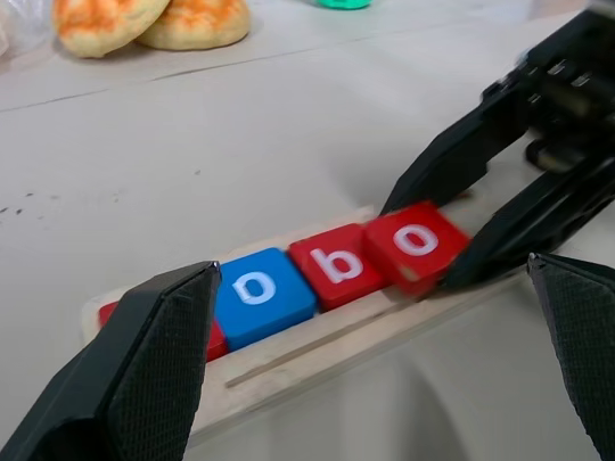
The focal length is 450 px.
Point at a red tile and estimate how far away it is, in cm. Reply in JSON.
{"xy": [219, 350], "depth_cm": 13.3}
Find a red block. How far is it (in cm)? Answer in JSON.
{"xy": [330, 260], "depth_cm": 16.0}
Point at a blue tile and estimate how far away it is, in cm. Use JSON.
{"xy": [264, 296], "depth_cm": 14.8}
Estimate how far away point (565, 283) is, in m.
0.09
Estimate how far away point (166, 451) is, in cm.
7.2
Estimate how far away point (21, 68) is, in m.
0.29
